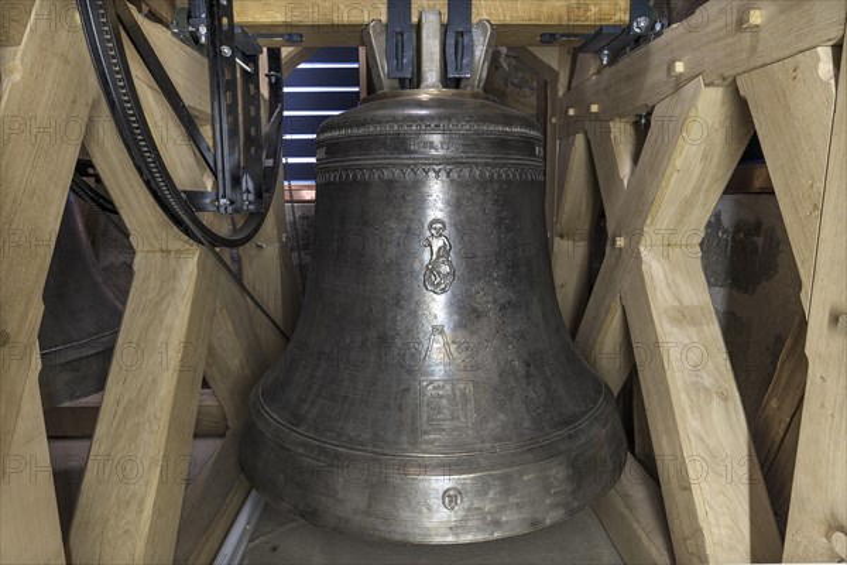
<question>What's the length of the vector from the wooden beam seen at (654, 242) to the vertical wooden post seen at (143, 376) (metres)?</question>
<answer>1.24</answer>
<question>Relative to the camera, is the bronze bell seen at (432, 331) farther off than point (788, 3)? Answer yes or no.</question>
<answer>yes</answer>
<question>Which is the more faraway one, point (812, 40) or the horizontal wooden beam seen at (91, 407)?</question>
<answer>horizontal wooden beam seen at (91, 407)</answer>
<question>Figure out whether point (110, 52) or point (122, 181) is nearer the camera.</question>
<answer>point (110, 52)</answer>
